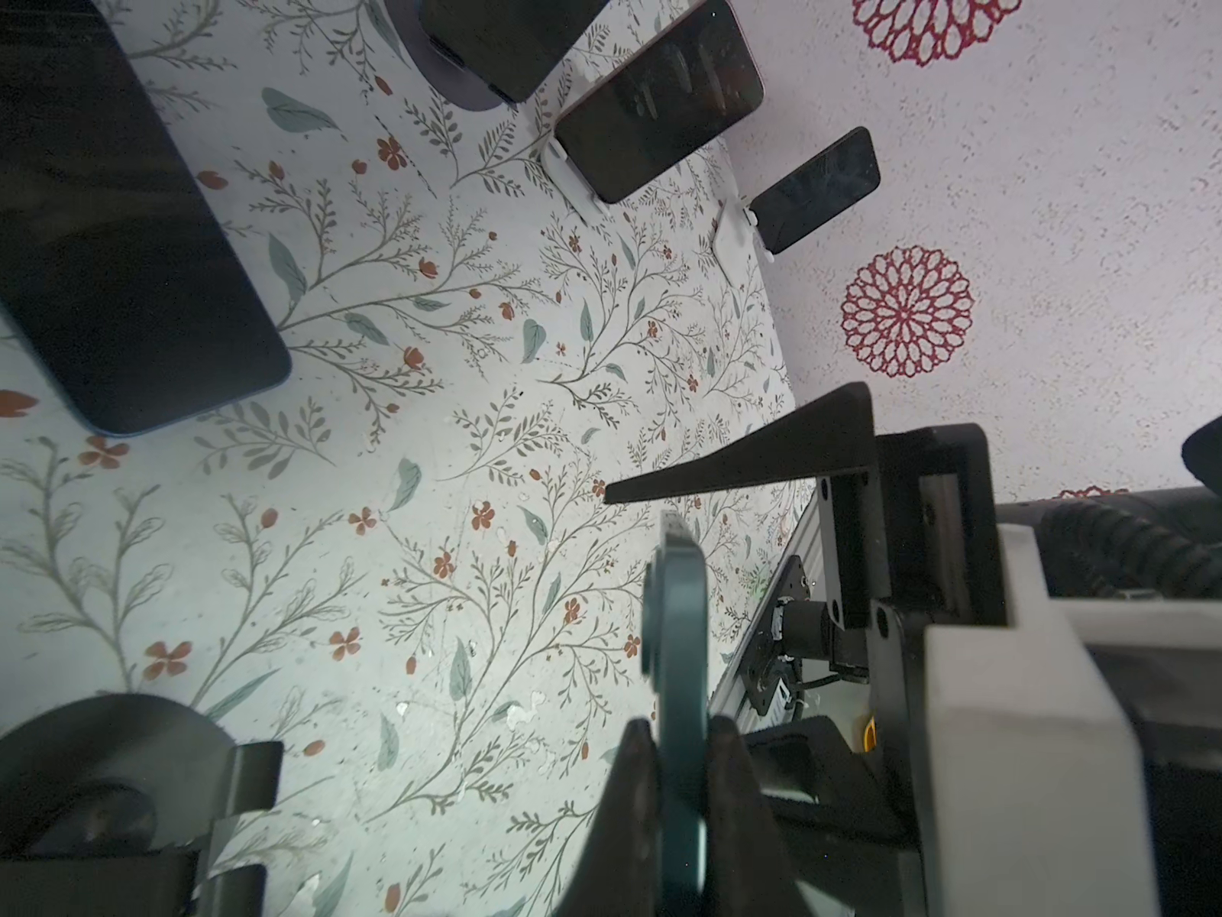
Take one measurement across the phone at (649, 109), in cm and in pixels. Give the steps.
True size ≈ 14.4 cm
Endpoints: (573, 162), (745, 43)
Size in the image = √((745 - 573)² + (162 - 43)²) = 209 px
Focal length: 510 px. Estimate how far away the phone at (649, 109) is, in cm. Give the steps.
Distance = focal length · true size / size in the image = 510 · 14.4 / 209 = 35.1 cm
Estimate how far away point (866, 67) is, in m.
0.624
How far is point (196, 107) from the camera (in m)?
0.221
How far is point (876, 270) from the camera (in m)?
0.711
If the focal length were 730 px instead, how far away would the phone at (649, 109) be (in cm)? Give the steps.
Distance = focal length · true size / size in the image = 730 · 14.4 / 209 = 50.3 cm
